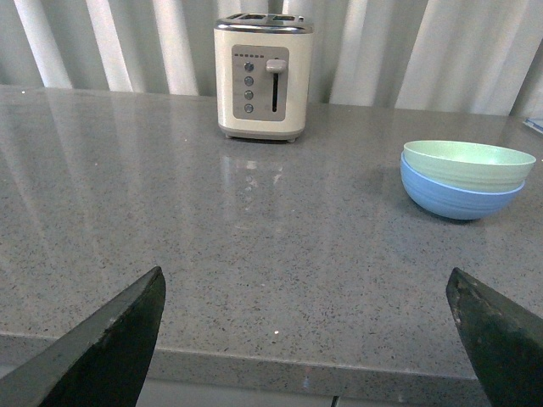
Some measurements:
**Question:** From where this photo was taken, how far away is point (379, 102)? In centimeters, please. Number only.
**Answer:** 81.8

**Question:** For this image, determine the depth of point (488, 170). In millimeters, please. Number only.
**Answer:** 330

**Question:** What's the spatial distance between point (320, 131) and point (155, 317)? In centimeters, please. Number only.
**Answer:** 60.2

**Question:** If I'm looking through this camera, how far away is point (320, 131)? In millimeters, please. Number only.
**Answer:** 653

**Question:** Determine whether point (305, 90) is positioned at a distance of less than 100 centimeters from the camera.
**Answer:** Yes

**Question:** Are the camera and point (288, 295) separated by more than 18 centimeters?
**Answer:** Yes

